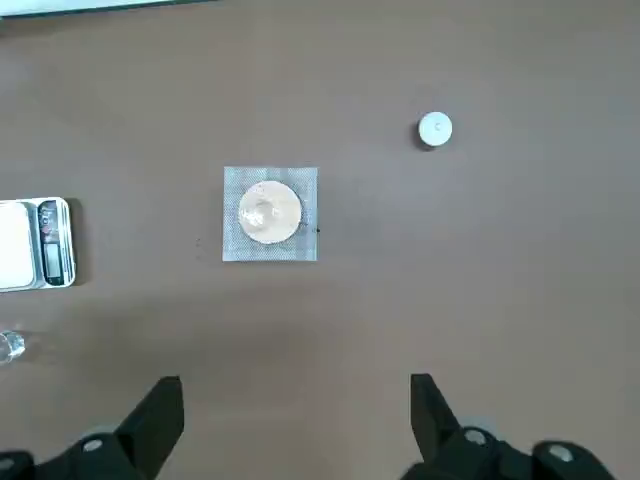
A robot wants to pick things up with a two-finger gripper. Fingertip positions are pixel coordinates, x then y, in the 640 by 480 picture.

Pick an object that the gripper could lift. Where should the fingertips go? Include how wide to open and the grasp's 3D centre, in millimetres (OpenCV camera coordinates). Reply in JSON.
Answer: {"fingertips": [[416, 116], [445, 149]], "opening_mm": 70, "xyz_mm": [177, -175, 623]}

